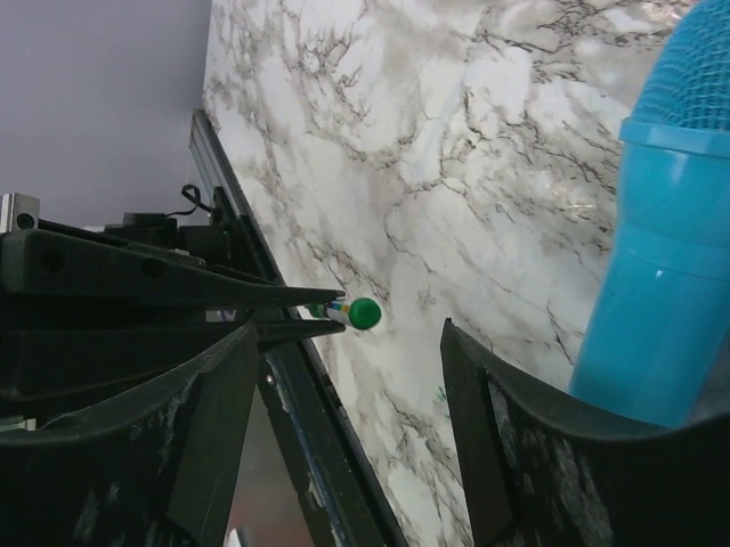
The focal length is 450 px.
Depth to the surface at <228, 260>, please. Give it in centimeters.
55.3 cm
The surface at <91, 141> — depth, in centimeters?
68.7 cm
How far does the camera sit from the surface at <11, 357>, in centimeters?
13.9 cm
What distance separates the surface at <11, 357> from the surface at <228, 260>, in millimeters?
422 mm
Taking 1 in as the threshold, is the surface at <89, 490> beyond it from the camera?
Yes
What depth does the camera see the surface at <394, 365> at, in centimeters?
29.3 cm
